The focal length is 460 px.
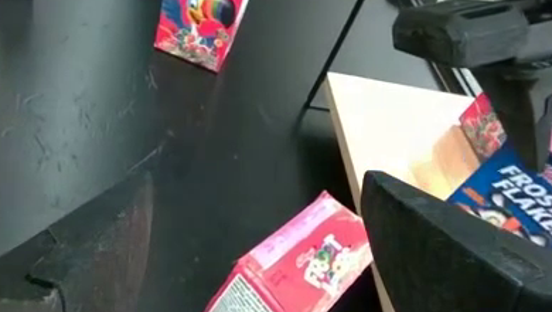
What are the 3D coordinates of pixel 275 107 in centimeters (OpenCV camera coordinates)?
(-0.2, -5.0, 46.6)

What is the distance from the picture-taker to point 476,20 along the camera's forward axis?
0.20m

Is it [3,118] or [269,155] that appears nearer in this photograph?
[3,118]

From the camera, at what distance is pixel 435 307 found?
0.08 m

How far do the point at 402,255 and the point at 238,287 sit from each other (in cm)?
13.4

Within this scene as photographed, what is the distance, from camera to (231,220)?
14.36 inches

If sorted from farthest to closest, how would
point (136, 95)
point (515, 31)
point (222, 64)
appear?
point (222, 64)
point (136, 95)
point (515, 31)

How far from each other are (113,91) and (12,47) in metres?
0.10

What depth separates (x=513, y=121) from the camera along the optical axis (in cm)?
25.3

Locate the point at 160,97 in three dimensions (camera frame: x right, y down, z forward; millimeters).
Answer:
(-108, -55, 421)

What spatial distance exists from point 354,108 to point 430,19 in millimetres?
228

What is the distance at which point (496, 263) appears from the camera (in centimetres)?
7.0

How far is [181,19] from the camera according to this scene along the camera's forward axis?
1.416ft

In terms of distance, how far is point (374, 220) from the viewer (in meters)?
0.10

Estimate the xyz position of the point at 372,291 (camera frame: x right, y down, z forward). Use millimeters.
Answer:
(72, 102, 368)

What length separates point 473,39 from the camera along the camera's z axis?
193 millimetres

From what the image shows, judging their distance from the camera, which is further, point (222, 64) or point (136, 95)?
point (222, 64)

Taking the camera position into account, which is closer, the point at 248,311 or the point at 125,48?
the point at 248,311

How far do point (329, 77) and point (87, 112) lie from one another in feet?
0.75

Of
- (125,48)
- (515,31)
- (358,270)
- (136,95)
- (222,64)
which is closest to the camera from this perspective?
(515,31)

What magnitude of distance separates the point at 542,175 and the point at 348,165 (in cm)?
14.2

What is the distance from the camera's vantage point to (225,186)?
383mm

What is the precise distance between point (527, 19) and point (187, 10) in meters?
0.30
